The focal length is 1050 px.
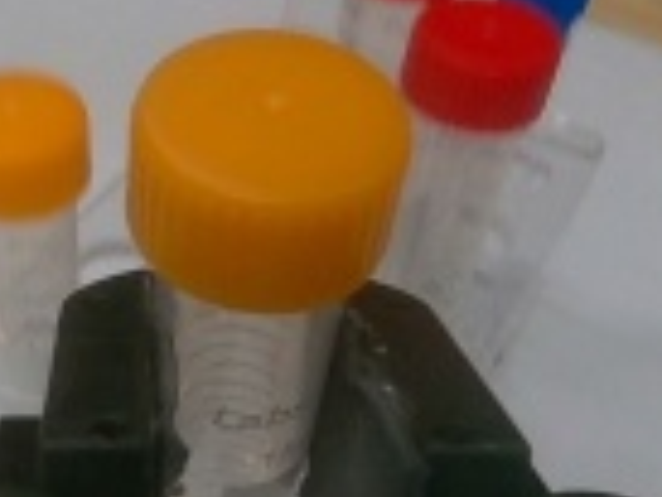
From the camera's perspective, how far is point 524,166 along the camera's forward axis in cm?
22.6

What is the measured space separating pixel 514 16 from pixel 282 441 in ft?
0.290

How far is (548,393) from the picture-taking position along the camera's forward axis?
11.01 inches

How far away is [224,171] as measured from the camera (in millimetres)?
65

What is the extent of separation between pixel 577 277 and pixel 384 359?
0.774 feet

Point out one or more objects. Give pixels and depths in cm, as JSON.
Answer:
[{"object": "orange cap", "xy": [268, 166], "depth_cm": 6.5}]

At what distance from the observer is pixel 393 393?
8.2 centimetres

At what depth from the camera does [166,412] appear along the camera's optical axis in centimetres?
8.8

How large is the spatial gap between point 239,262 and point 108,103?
0.935ft

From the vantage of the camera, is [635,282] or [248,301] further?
[635,282]

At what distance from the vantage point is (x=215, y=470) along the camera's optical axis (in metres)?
0.091

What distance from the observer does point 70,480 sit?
0.073 metres

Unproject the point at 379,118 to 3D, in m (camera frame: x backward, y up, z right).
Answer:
(-0.070, 0.008, 0.003)

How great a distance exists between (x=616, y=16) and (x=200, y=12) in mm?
179

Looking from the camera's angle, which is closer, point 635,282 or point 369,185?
point 369,185

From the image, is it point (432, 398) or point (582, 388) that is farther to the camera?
point (582, 388)

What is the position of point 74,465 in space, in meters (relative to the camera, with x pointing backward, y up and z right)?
(-0.073, -0.016, -0.018)

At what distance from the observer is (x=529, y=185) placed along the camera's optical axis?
22.5 centimetres
